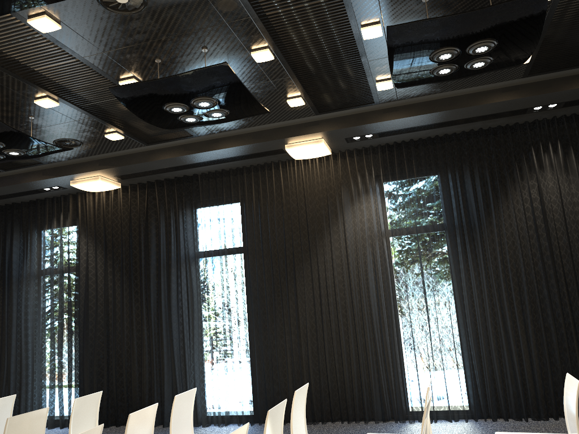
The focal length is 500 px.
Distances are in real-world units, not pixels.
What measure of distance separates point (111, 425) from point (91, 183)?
11.3ft

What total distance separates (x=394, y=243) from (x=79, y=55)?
4.17m

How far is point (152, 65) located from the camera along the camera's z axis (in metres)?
4.43

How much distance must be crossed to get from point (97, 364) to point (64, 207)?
247cm

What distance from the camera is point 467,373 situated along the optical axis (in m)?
5.90

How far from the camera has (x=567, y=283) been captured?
18.7 feet

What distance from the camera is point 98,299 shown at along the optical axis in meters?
7.34

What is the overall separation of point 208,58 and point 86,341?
4.83 metres

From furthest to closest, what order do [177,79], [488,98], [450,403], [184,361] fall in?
1. [184,361]
2. [450,403]
3. [488,98]
4. [177,79]

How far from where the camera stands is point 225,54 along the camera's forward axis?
4.33 meters

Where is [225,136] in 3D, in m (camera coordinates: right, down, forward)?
(-0.81, -1.02, 6.36)

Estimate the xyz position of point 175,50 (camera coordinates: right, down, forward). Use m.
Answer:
(-0.95, -1.40, 4.19)

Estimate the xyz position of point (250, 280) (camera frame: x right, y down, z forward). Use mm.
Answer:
(-528, 846, 6732)

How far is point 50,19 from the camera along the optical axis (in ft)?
11.8

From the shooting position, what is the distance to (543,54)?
486cm

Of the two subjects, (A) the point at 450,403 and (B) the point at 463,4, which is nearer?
(B) the point at 463,4

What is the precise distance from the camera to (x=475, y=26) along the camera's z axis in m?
3.48

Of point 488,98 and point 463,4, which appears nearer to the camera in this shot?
point 463,4

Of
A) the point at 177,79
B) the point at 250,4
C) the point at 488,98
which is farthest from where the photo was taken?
the point at 488,98

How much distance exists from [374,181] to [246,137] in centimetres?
173

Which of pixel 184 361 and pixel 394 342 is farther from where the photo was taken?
pixel 184 361

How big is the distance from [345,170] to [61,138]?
3546mm

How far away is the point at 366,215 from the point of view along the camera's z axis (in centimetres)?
653
